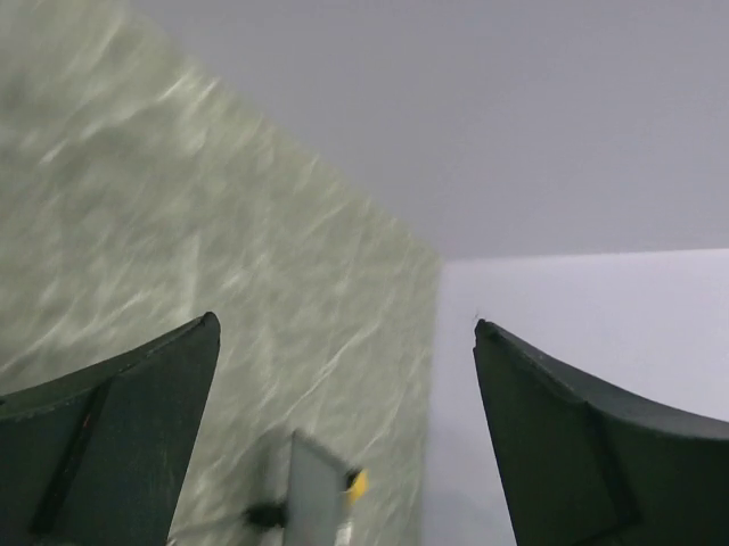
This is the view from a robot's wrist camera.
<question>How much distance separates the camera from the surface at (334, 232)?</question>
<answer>65.9 cm</answer>
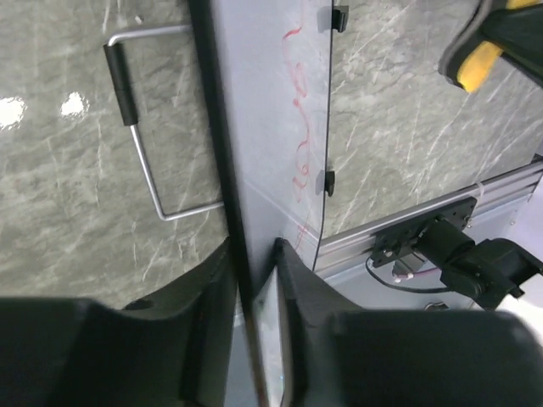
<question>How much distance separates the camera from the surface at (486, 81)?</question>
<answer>39.3 cm</answer>
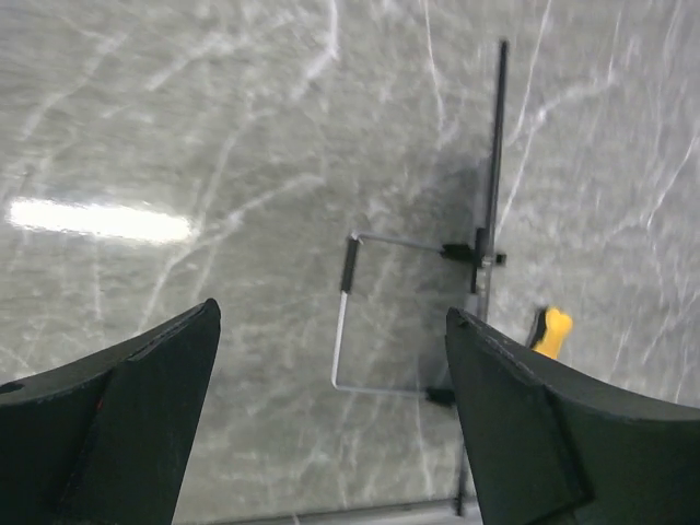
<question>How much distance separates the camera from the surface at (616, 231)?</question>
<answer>54.2 cm</answer>
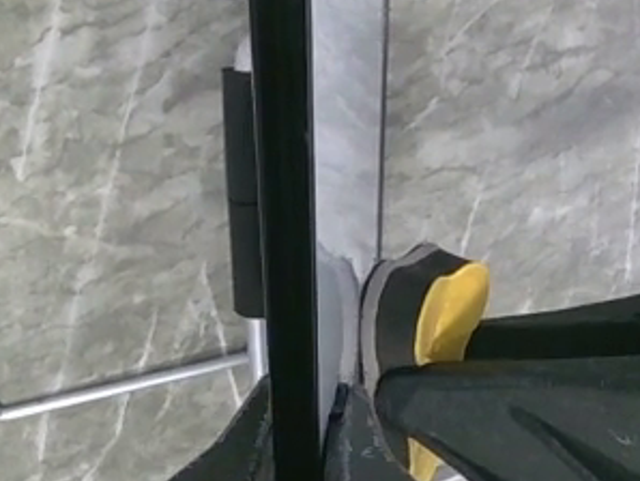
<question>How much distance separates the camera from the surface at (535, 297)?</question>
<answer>39.7 cm</answer>
